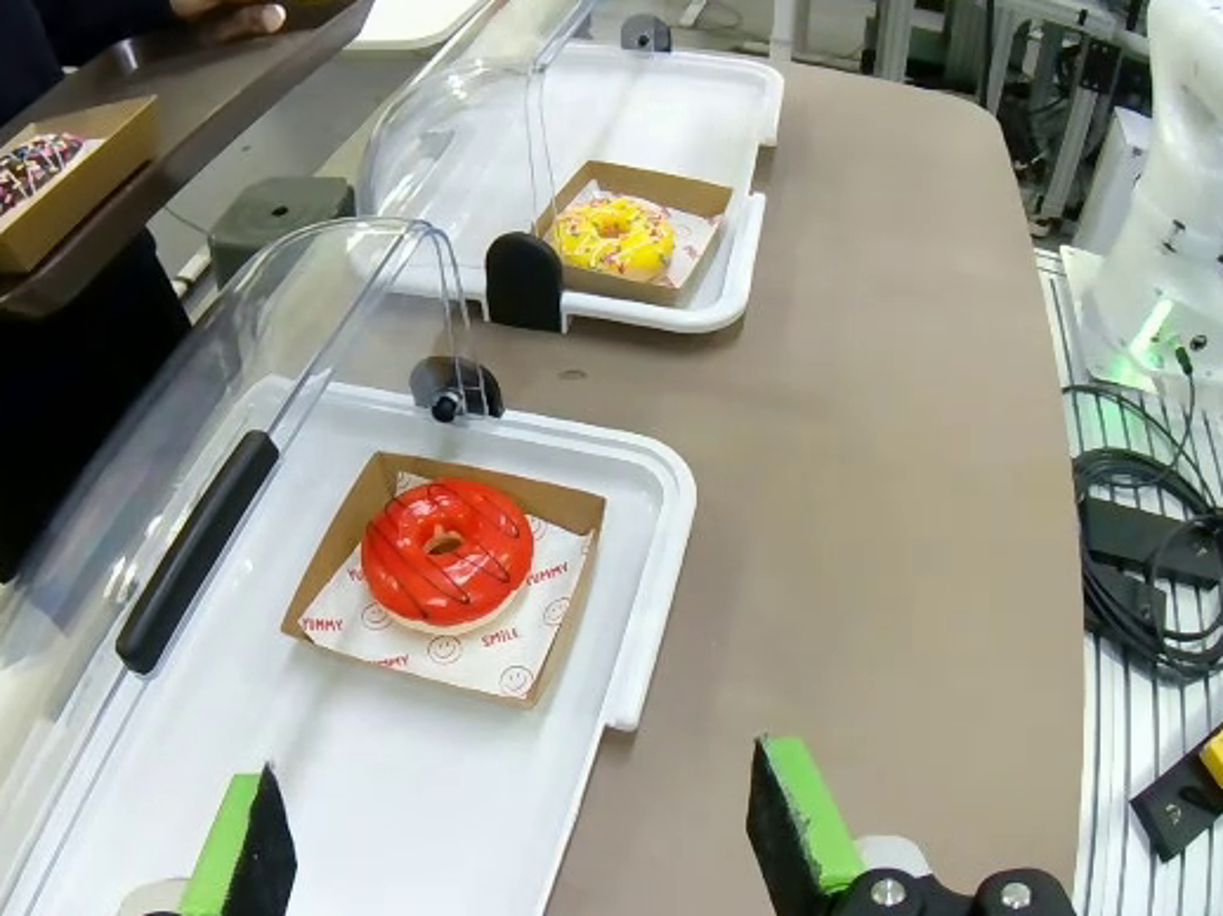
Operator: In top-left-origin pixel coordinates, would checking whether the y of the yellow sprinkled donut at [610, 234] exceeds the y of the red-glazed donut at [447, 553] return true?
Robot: no
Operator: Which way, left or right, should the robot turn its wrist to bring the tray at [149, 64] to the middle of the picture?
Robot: left
